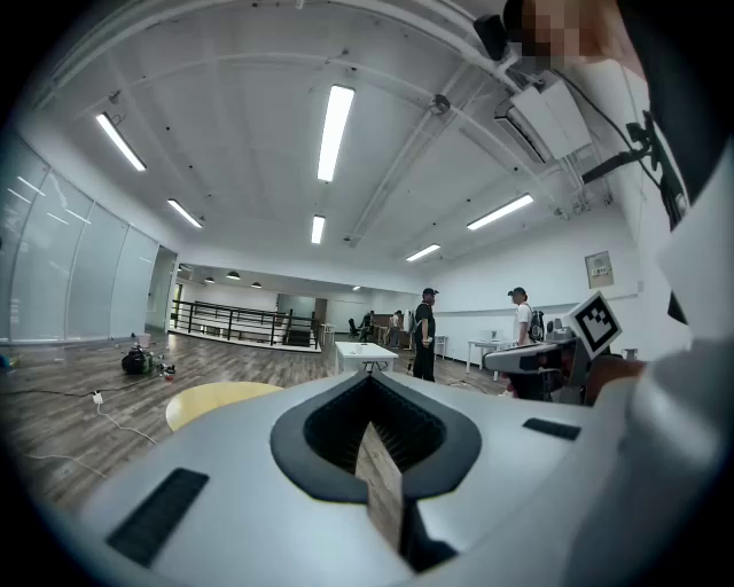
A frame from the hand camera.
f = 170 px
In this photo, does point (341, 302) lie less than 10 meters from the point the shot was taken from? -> Yes.
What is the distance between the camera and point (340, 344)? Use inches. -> Around 92.1 inches.
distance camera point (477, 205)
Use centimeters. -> It's about 300.2 centimeters away.
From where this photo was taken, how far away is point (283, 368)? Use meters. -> That's 3.006 meters.
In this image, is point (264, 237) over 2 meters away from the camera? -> Yes.
